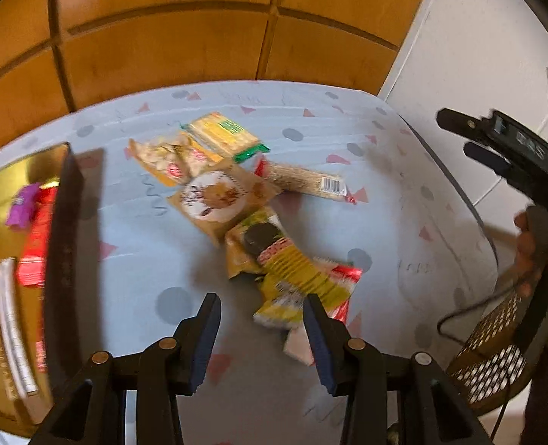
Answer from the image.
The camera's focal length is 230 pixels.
shallower of point column 78, row 356 and point column 175, row 67: Point column 78, row 356.
shallower of point column 137, row 205 and point column 425, row 168: Point column 137, row 205.
shallower of point column 92, row 88 and point column 299, row 324: Point column 299, row 324.
depth at point column 387, row 98: 57.8 cm.
